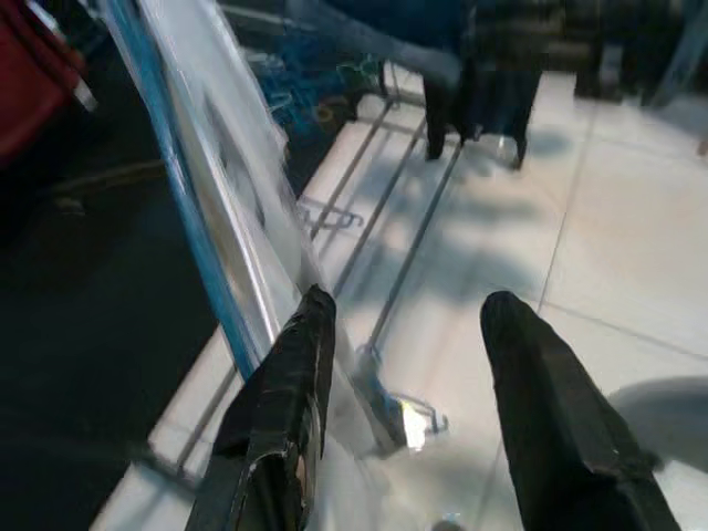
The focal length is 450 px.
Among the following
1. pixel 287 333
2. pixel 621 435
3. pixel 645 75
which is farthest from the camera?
pixel 645 75

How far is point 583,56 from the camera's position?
0.904ft

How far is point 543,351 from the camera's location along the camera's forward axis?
3.00 inches

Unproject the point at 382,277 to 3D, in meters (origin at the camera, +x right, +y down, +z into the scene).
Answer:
(0.056, 0.032, 1.035)

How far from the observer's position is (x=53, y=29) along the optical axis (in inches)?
40.42

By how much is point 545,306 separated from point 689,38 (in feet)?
2.753

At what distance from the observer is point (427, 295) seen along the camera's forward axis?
1.019 m

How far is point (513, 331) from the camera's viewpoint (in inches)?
3.43

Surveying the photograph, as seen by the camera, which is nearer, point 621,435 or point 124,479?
point 621,435

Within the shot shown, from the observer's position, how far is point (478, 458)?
2.828 ft

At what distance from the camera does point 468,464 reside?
2.812 ft

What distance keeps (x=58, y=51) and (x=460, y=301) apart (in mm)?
1105

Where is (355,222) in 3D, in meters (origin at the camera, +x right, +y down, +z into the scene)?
(-0.006, -0.101, 1.106)

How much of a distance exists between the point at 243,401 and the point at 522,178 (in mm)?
1261

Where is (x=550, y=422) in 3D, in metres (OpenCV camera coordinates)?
(0.029, 0.024, 0.067)

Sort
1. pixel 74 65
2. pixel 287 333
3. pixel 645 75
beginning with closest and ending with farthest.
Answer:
pixel 287 333 → pixel 645 75 → pixel 74 65

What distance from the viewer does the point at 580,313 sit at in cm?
99.8

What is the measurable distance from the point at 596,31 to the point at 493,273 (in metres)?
0.816

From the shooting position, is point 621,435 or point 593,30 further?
point 593,30

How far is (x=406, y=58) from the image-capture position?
1.907 ft

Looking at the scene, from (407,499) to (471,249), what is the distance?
0.569 metres

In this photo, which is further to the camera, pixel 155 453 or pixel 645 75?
pixel 155 453

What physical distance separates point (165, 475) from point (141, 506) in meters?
0.067
